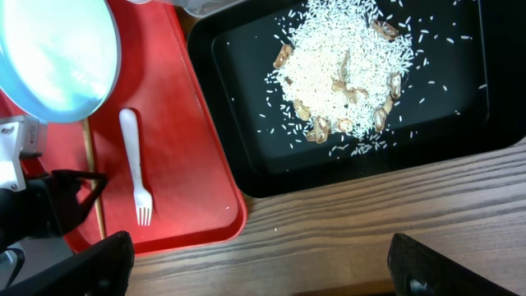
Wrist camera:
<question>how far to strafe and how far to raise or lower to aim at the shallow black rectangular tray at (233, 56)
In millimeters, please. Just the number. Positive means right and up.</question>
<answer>(-31, 42)</answer>
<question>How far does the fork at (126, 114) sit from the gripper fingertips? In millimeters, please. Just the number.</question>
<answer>288</answer>
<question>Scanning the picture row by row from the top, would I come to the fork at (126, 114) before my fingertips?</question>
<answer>yes</answer>
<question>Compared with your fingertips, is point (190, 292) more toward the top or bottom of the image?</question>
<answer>bottom</answer>
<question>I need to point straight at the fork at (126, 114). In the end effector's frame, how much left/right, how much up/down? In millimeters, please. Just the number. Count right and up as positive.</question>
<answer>(-163, -26)</answer>
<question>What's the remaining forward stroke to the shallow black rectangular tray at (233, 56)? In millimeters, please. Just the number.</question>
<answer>225</answer>
